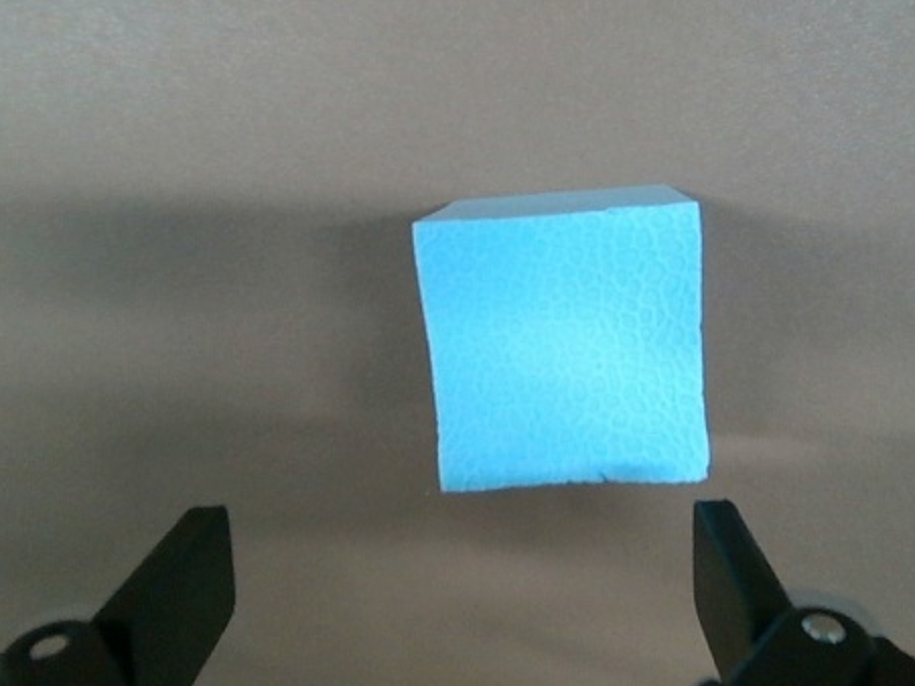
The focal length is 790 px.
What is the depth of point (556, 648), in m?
0.231
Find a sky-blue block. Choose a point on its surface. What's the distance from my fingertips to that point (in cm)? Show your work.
Where the fingertips would meet: at (464, 520), depth ≈ 16.4 cm
Sky-blue block: at (558, 297), depth ≈ 15.7 cm
Ahead = object depth - fingertip depth = 15.7 - 16.4 = -0.7 cm
Right of the fingertips ≈ 1.9 cm
Down from the fingertips ≈ -4.7 cm
Straight-line distance = √(ahead² + right² + down²) = √((-0.7)² + 1.9² + (-4.7)²) = 5.1 cm
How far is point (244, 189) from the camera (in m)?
0.223
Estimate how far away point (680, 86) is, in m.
0.212
